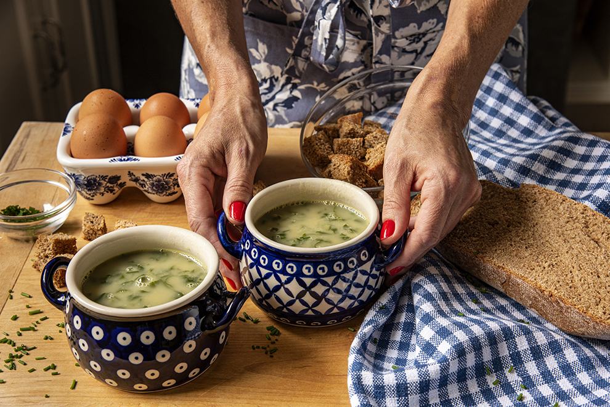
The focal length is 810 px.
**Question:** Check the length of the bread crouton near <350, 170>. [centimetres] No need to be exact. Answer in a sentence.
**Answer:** Measured end to end, the bread crouton near <350, 170> is approximately 4 cm.

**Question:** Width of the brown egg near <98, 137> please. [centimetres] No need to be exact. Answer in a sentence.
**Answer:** Edge to edge, the brown egg near <98, 137> spans 5 cm.

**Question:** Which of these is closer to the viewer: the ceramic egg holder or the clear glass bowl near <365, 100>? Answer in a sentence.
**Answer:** Between the clear glass bowl near <365, 100> and the ceramic egg holder, the nearer to the camera turns out to be the ceramic egg holder.

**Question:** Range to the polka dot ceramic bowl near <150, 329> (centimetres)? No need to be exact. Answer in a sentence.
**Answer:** The distance between the lens and the polka dot ceramic bowl near <150, 329> is 49 cm.

